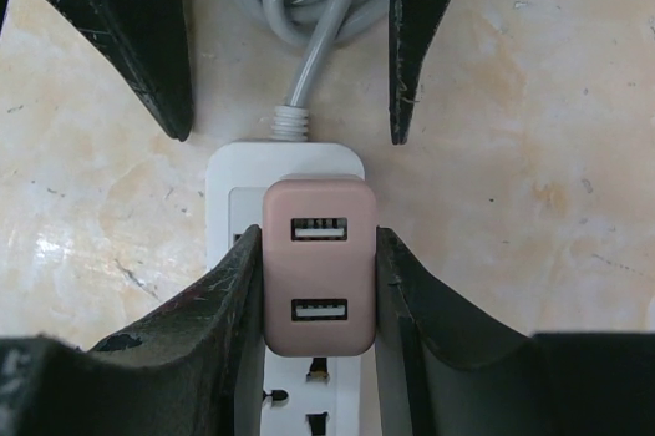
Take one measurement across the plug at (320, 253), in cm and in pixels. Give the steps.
Real size ≈ 3.9 cm
Edges: (320, 178), (320, 355)
Apparent size = 355 - 178 = 177 px
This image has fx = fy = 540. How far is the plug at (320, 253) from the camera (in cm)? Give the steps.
Depth = focal length · real size / apparent size = 540 · 3.9 / 177 = 11.9 cm
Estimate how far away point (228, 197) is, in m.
0.161
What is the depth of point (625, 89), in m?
0.198
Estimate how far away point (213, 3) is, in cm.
19.1
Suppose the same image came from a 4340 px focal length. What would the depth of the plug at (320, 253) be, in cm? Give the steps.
Depth = focal length · real size / apparent size = 4340 · 3.9 / 177 = 95.6 cm
